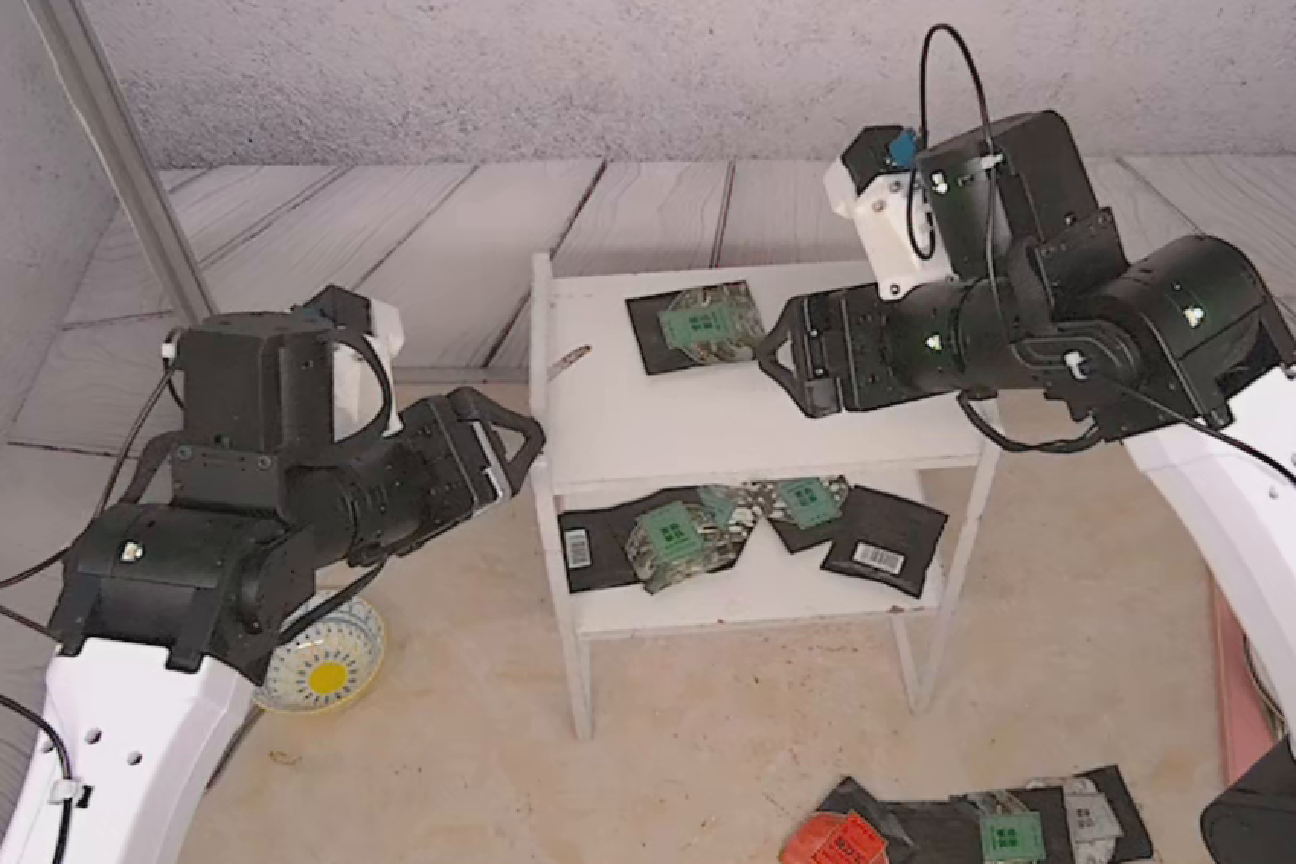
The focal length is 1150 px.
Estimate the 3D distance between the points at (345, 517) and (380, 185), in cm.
62.9
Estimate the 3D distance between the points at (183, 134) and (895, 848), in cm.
88.4
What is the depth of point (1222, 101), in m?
1.04
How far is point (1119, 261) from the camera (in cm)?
52.2
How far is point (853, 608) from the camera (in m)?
0.85
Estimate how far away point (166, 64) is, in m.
1.00
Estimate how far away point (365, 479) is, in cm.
57.5
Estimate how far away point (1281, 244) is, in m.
1.16
